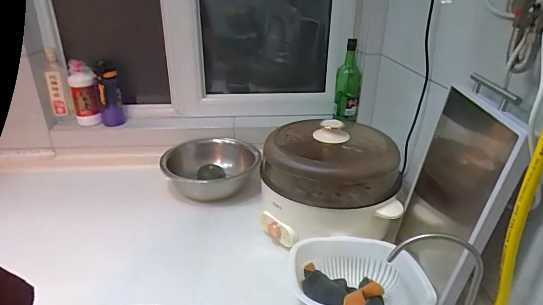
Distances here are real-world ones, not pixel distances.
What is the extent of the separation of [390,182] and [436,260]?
183 millimetres

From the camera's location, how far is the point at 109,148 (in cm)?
119.5

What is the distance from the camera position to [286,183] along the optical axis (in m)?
0.818

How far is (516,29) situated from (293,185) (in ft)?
1.620

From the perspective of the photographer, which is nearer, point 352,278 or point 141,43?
point 352,278

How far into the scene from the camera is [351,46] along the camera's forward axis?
1.108 m

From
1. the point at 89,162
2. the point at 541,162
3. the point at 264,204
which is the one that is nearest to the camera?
the point at 541,162

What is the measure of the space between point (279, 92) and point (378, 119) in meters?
0.367

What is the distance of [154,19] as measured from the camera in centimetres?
105.9

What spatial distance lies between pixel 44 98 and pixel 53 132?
4.53 inches

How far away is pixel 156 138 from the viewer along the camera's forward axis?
47.40 inches

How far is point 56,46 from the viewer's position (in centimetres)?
109.5

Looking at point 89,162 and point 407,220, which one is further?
point 89,162

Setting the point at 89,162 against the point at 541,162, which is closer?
the point at 541,162

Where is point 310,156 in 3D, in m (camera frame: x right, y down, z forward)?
(0.088, 0.010, 0.799)

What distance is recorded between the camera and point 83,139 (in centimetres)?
118.4

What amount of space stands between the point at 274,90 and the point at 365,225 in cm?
65.4

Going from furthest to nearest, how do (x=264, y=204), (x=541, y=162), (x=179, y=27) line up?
(x=179, y=27) → (x=264, y=204) → (x=541, y=162)

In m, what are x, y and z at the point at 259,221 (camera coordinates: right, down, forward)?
(-0.030, 0.178, 0.916)

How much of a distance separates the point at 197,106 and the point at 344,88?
0.501m

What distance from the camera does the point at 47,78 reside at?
108.5cm

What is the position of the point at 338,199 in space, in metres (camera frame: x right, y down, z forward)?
(0.153, 0.107, 0.816)

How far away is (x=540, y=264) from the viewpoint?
19.81 inches
